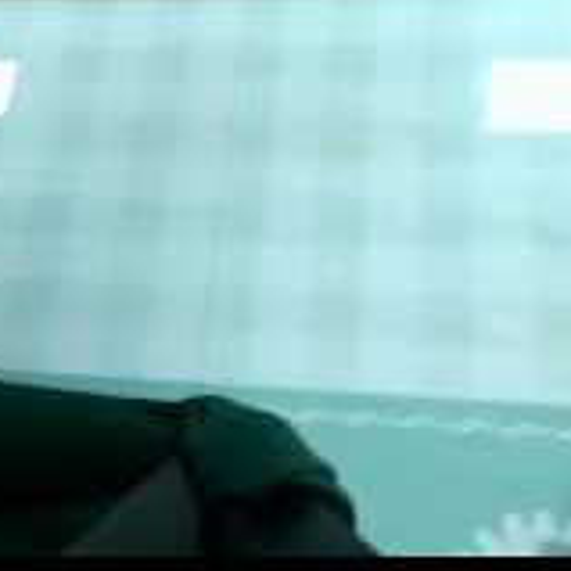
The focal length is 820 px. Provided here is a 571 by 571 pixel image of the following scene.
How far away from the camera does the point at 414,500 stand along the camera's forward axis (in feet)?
1.793

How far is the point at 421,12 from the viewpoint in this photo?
0.699 metres

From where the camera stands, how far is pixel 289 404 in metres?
0.577

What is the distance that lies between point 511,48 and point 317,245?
0.746 ft

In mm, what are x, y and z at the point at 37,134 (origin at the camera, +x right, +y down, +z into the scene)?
(-208, -127, 680)

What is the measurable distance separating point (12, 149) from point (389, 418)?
1.245ft

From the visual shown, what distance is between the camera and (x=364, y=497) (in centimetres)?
55.0

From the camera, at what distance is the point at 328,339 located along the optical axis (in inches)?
23.34

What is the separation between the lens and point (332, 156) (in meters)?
0.650

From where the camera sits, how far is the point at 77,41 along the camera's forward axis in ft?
2.335

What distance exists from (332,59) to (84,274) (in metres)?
0.269

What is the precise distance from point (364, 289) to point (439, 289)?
53 mm

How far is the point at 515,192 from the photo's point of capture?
62.6 cm

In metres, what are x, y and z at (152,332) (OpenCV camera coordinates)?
(-0.099, 0.035, 0.606)

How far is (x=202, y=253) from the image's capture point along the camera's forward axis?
0.627 metres

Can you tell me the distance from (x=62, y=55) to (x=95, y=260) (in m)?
0.201

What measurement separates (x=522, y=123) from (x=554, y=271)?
12.4 cm

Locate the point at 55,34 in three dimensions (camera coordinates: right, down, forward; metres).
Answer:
(-0.203, -0.223, 0.717)
